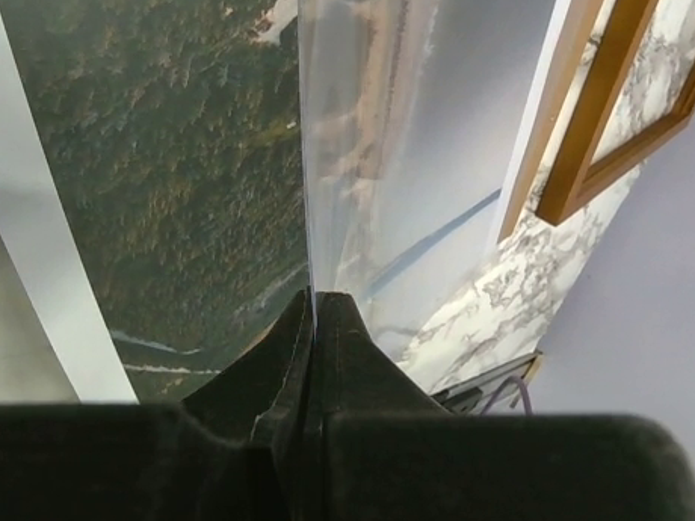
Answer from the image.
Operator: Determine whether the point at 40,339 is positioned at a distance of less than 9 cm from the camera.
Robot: No
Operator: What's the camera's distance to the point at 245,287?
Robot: It's 23.7 cm away.
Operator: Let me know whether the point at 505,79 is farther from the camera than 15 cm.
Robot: Yes
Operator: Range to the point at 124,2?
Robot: The depth is 14.1 cm.
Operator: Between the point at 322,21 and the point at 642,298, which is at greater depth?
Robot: The point at 642,298, I'd say.
